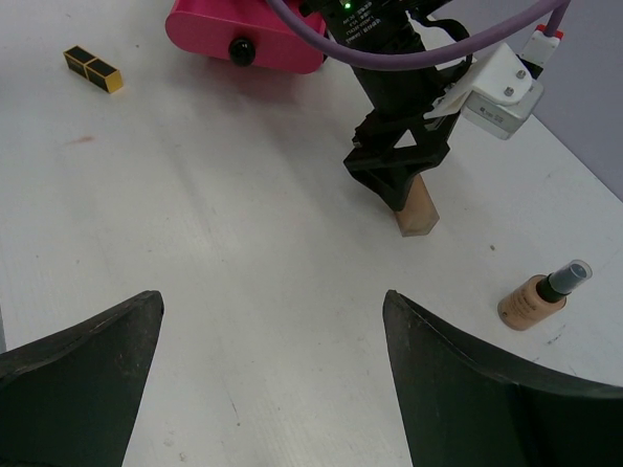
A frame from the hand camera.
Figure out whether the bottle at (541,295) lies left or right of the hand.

Right

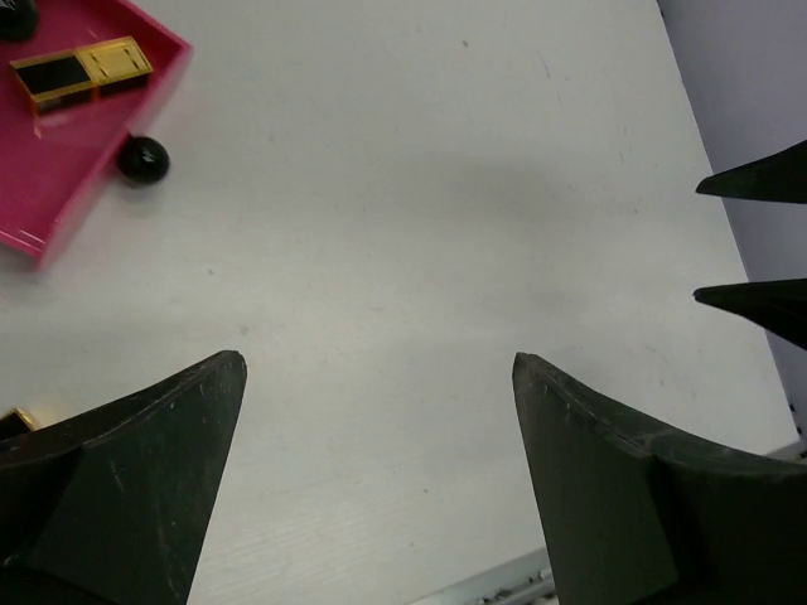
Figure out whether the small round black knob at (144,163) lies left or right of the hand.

Left

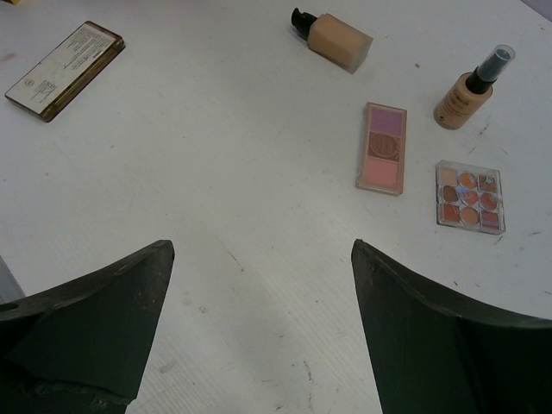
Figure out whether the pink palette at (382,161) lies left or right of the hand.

Right

